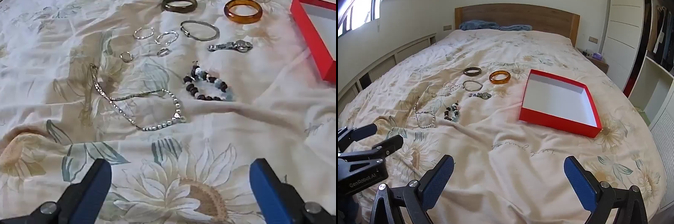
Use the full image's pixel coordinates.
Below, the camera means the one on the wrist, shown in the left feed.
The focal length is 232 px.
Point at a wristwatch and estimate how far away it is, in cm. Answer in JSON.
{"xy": [231, 46], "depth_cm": 35.4}
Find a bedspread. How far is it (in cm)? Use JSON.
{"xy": [192, 196], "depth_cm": 18.5}
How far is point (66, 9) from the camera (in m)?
0.466
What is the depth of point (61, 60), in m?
0.321
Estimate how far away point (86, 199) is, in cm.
8.1
